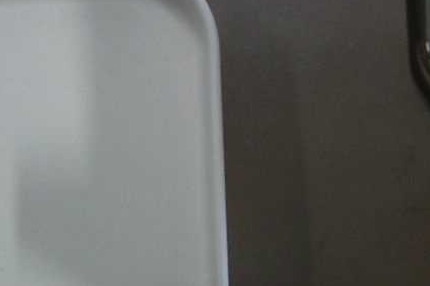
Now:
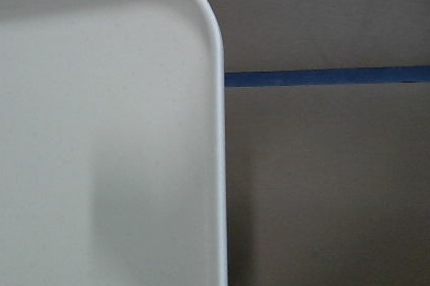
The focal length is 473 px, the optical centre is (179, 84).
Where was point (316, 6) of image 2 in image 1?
out of view
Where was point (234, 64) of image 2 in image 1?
out of view
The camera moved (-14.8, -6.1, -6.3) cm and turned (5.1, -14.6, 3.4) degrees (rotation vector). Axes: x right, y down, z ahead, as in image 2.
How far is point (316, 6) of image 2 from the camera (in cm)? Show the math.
Match in image 1: out of view, so can't triangulate
Estimated depth ≈ 30.9 cm
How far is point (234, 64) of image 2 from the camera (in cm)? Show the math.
Match in image 1: out of view, so can't triangulate
Estimated depth ≈ 32.3 cm
